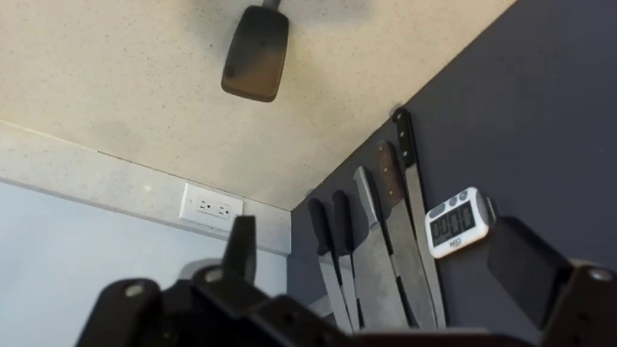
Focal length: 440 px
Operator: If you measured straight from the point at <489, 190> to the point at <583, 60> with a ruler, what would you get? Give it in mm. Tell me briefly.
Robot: From the point at <489, 190> to the point at <583, 60> it is 158 mm.
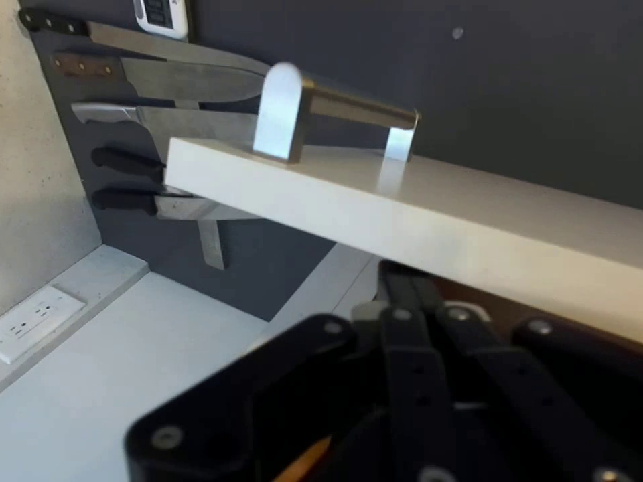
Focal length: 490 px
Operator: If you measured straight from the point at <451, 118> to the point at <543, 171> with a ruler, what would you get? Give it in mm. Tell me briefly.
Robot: From the point at <451, 118> to the point at <543, 171> it is 83 mm.
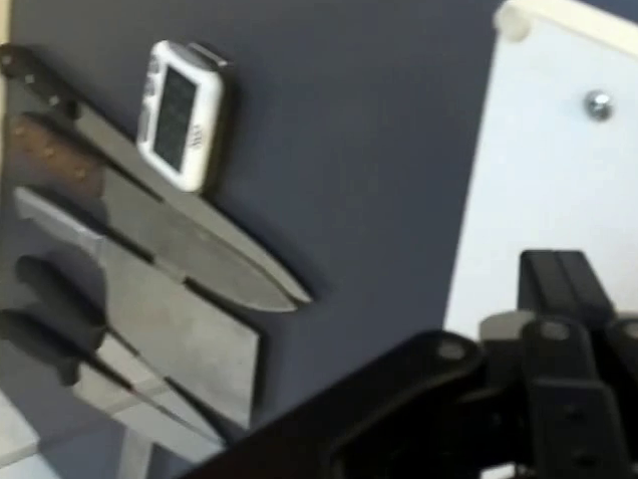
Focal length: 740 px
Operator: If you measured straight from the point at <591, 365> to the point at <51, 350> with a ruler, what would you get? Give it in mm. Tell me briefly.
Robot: From the point at <591, 365> to the point at <51, 350> it is 615 mm.
